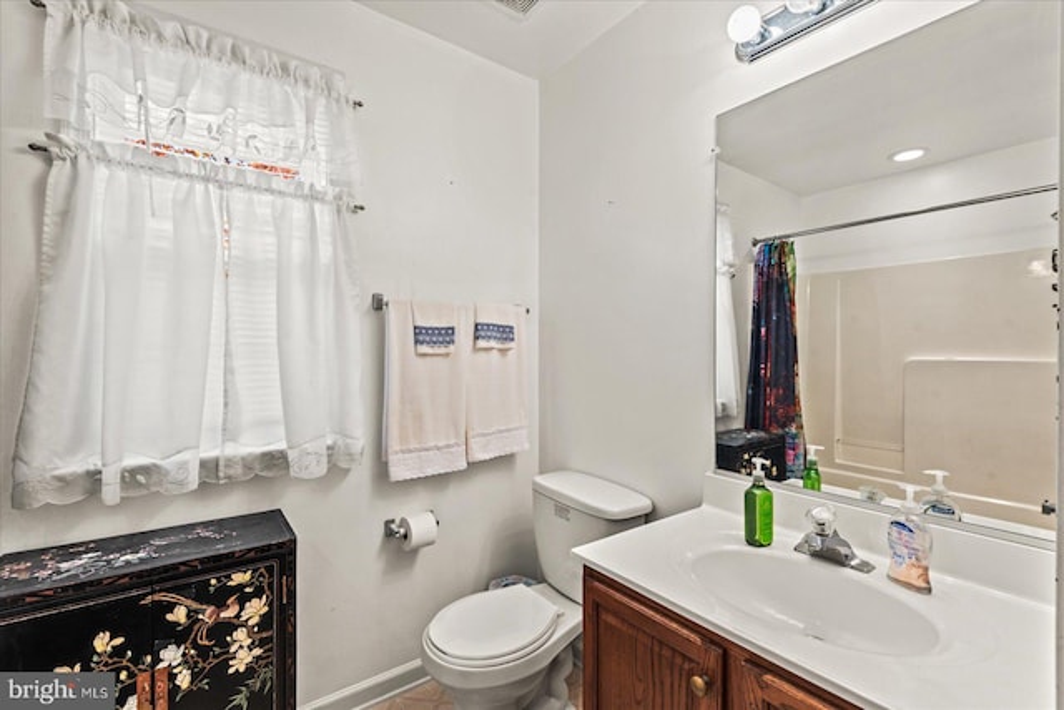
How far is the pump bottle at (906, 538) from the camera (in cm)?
100.6
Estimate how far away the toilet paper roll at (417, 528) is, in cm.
177.1
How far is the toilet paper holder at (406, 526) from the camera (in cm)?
179.1
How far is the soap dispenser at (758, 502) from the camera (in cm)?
121.6
